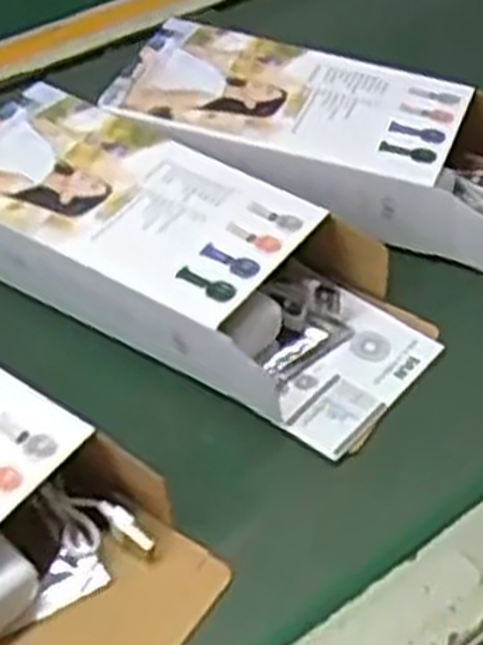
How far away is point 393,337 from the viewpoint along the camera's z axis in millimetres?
544

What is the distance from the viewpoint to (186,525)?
47.1 centimetres

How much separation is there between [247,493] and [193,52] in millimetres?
270

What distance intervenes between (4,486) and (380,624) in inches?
6.02

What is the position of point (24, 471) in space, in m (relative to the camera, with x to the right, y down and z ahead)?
(-0.083, 0.056, 0.431)

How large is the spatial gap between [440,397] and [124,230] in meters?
0.168

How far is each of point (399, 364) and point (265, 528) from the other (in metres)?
0.112

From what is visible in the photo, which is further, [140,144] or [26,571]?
[140,144]

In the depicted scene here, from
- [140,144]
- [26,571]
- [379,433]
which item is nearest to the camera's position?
[26,571]

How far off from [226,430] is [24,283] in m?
0.134

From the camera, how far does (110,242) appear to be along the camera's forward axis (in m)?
0.517

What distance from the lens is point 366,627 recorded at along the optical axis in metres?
0.436

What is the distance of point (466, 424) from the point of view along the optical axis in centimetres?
51.0

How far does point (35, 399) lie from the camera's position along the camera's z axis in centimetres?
45.0

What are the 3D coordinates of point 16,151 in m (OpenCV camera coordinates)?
(-0.116, -0.088, 0.561)

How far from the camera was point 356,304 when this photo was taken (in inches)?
21.67

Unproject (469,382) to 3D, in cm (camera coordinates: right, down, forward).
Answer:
(10.9, 2.8, 52.9)

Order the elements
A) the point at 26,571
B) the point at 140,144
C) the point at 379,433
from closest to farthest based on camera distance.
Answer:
the point at 26,571 < the point at 379,433 < the point at 140,144

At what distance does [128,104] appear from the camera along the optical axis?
0.592 metres

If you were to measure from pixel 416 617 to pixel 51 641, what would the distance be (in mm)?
140

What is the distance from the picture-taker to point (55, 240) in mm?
519

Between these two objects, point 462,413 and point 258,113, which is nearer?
point 462,413
